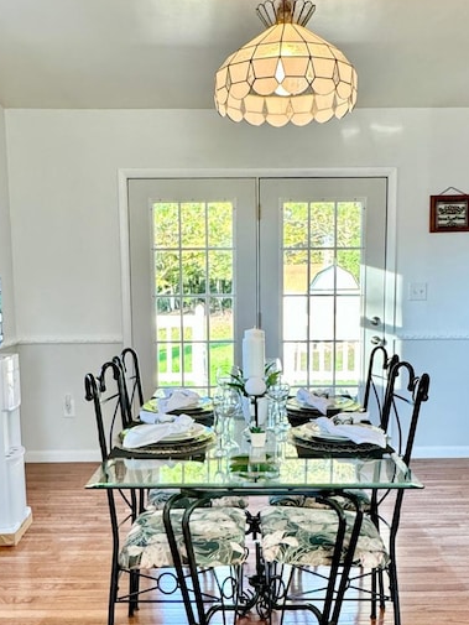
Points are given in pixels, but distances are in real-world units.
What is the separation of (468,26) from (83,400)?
315 cm

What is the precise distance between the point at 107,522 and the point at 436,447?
240 centimetres

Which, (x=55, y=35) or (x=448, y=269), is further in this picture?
(x=448, y=269)

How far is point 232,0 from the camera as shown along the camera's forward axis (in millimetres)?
2528

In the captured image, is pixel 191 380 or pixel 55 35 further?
pixel 191 380

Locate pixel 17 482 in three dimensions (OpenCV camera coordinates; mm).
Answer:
(-1101, 866, 2935)

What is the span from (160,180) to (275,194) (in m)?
0.79

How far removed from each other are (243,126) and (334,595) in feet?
9.91

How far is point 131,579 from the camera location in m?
2.16

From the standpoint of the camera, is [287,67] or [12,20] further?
[12,20]

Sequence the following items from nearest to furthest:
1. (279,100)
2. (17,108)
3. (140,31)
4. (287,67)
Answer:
(287,67) < (279,100) < (140,31) < (17,108)

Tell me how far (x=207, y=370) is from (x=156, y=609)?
6.64ft

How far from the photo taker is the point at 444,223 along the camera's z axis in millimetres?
4093

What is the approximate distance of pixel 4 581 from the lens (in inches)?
97.5

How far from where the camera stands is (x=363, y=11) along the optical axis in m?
2.65

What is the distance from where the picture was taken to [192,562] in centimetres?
165

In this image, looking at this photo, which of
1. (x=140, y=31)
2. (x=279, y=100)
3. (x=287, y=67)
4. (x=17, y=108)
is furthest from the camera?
(x=17, y=108)

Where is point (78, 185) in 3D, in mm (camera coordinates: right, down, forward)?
(-1060, -856, 4083)

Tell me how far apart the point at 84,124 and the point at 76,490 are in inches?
94.8

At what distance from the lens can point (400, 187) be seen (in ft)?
13.4

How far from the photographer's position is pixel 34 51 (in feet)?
10.1

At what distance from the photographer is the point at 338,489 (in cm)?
164

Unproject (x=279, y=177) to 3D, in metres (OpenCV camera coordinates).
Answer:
(0.30, -0.90, 4.04)
